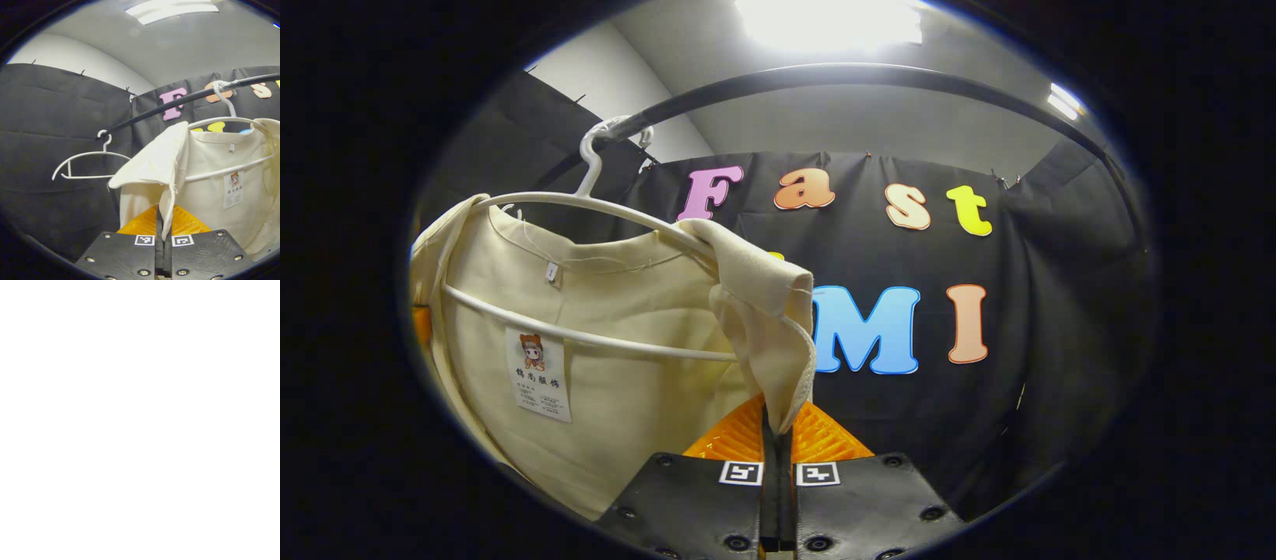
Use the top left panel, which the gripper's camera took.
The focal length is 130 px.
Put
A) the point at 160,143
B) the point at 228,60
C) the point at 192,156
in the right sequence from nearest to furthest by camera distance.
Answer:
the point at 160,143, the point at 192,156, the point at 228,60

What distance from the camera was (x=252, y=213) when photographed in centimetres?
13.9

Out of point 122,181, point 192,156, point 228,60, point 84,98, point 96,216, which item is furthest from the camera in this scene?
point 228,60

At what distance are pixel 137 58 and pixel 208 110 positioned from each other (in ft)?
5.73

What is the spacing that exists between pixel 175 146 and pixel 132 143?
1079mm

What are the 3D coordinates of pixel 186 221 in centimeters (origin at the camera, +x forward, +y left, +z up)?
(9.0, -4.0, -9.0)

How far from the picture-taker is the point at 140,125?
120.3 cm

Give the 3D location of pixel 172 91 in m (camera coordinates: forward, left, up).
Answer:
(1.097, -0.299, 0.539)

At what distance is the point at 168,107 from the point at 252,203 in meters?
0.33

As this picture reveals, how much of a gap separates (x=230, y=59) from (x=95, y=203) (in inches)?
116.68

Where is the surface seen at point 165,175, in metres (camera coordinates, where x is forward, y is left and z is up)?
(0.114, -0.024, -0.039)

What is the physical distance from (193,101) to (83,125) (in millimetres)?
915

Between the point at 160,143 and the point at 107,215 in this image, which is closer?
the point at 160,143

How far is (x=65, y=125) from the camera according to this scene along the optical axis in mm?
771

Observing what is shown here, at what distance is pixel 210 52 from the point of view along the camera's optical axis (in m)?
1.36

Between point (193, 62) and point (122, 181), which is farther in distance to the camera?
point (193, 62)

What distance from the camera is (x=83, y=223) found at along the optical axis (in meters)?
0.63

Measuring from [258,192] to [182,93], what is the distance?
108.1 centimetres

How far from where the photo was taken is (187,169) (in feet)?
0.64

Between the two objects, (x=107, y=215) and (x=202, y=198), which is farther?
(x=107, y=215)

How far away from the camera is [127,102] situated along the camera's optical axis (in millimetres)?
1327

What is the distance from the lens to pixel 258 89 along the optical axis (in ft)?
1.71

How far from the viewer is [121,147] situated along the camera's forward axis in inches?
43.21
